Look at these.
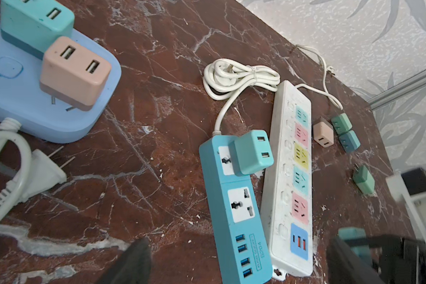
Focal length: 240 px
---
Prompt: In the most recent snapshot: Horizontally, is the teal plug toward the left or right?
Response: left

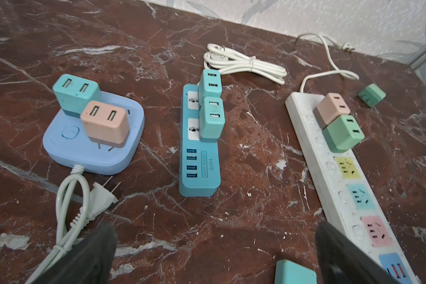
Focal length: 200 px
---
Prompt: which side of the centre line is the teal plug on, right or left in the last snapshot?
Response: left

